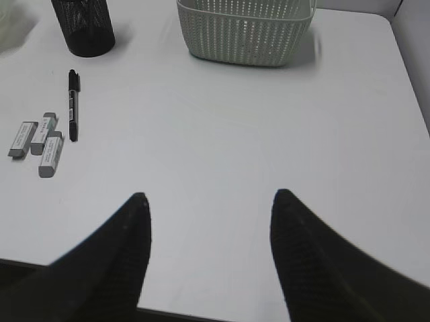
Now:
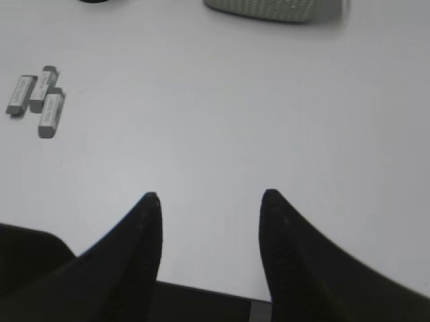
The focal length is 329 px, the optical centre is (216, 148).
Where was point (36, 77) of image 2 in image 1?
[37, 122]
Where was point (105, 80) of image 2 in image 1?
[102, 122]
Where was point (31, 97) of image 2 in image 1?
[32, 141]
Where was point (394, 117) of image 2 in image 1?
[370, 144]
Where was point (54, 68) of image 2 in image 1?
[53, 114]
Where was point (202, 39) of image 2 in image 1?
[190, 83]
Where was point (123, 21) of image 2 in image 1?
[118, 71]
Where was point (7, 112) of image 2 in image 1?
[9, 155]
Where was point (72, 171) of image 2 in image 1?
[70, 207]
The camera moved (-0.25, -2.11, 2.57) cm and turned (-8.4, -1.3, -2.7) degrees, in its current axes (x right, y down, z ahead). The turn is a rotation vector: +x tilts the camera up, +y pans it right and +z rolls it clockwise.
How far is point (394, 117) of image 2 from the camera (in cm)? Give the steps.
In image 1: (370, 144)
Lens distortion: small
Corrected for the turn = (370, 144) rotated by (8.4, 1.3, 2.7) degrees = (382, 103)
Shift in y = 103 - 117 = -14 px
Pixels from centre = 103 - 148 = -45 px
Depth = (focal length * move down - pixels from centre * move ahead) / shift = (329 * (-2.11) - (-45) * 2.57) / (-14) = (-694.19 - (-115.65)) / (-14) = -578.54 / (-14) = 41.3 cm
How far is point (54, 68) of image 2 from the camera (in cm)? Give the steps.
In image 1: (53, 114)
Lens distortion: small
Corrected for the turn = (53, 114) rotated by (8.4, 1.3, 2.7) degrees = (61, 57)
Shift in y = 57 - 68 = -11 px
Pixels from centre = 57 - 148 = -91 px
Depth = (focal length * move down - pixels from centre * move ahead) / shift = (329 * (-2.11) - (-91) * 2.57) / (-11) = (-694.19 - (-233.87)) / (-11) = -460.32 / (-11) = 41.8 cm
